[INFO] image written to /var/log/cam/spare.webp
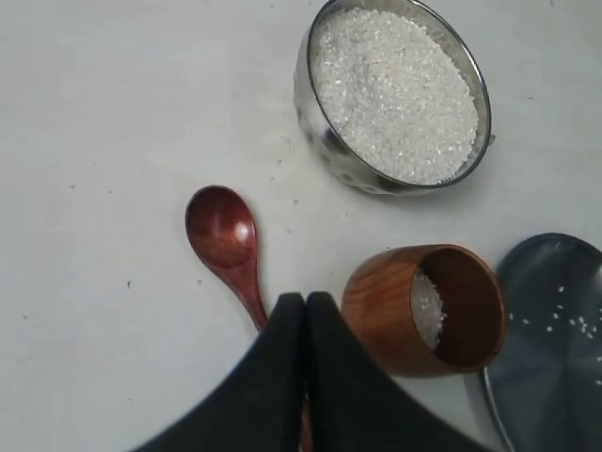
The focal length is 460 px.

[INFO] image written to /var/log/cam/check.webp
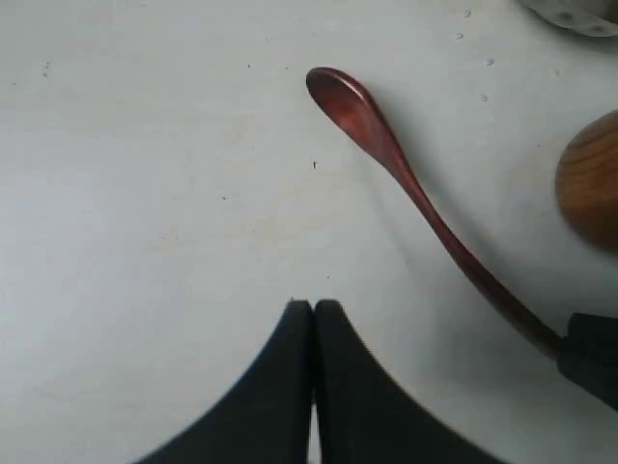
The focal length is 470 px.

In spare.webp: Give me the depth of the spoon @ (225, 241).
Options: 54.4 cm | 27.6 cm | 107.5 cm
27.6 cm
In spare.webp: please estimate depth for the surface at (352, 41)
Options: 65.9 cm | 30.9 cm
30.9 cm
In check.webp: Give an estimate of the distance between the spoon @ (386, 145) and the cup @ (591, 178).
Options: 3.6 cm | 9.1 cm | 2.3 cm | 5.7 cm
9.1 cm
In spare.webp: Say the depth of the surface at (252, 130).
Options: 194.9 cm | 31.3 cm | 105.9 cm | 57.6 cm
31.3 cm
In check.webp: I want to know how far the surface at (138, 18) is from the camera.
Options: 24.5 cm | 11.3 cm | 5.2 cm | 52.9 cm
24.5 cm
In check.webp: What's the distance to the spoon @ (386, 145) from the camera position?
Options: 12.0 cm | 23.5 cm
23.5 cm
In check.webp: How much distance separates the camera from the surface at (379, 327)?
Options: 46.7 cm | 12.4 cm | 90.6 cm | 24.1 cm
24.1 cm
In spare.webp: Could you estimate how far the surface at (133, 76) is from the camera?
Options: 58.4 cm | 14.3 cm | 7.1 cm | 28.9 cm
28.9 cm
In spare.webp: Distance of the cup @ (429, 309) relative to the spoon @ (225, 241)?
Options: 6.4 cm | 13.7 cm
13.7 cm
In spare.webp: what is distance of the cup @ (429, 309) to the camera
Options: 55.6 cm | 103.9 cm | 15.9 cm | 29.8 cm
29.8 cm
